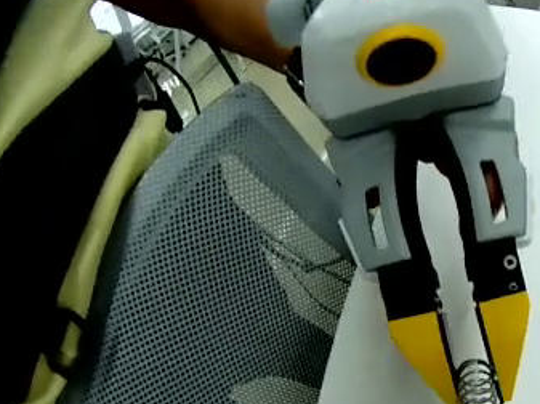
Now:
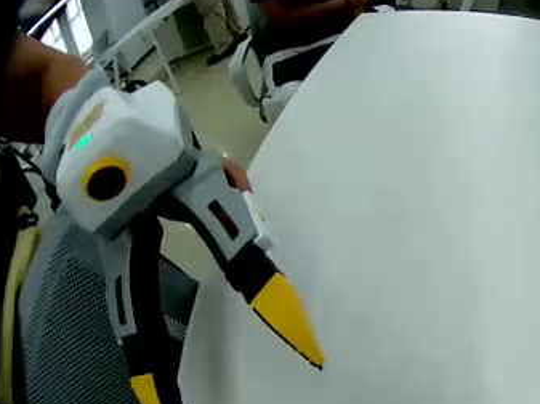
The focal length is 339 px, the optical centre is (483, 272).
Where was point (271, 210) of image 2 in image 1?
hidden
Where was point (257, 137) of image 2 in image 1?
hidden
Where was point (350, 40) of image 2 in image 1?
hidden
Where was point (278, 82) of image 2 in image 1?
hidden
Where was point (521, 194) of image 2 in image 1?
out of view
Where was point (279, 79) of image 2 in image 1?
hidden
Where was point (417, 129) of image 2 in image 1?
out of view
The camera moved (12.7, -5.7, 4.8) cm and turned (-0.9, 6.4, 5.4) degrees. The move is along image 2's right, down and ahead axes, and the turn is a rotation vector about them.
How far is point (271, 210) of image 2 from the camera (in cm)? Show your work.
Same point in image 1: hidden, so can't triangulate
Depth ≈ 26.5 cm
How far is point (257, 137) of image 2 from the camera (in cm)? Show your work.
Same point in image 1: hidden, so can't triangulate
Depth ≈ 127.7 cm
